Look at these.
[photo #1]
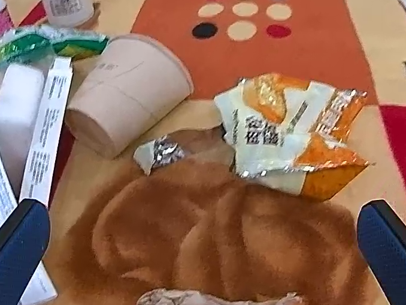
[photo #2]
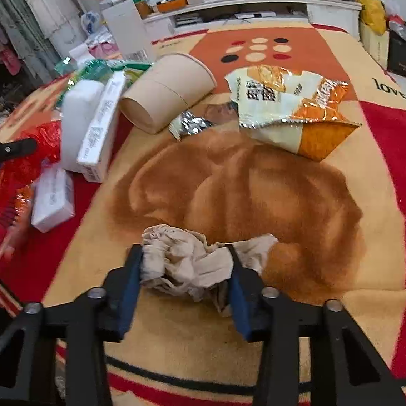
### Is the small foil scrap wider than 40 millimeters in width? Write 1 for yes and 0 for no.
0

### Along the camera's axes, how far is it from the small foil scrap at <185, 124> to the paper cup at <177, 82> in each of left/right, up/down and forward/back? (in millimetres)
Left: 8 millimeters, up: 48 millimeters, forward: 3 millimeters.

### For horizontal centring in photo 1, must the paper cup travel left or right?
Right.

